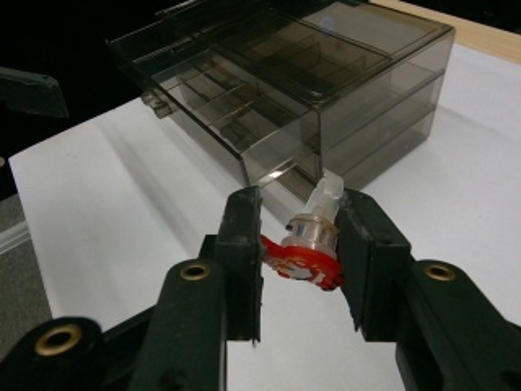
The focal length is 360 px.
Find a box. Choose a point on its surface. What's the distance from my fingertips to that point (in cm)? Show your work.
Where the fingertips would meet: pixel (296, 215), depth ≈ 11.2 cm
Box: pixel (223, 69), depth ≈ 28.6 cm
Ahead = object depth − fingertip depth = 28.6 − 11.2 = 17.4 cm
Right of the fingertips ≈ -4.5 cm
Down from the fingertips ≈ -10.8 cm
Straight-line distance = √(ahead² + right² + down²) = √(17.4² + (-4.5)² + (-10.8)²) = 21.0 cm
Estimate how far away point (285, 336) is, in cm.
22.5
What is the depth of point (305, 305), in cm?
23.6
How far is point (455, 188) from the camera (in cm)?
28.0
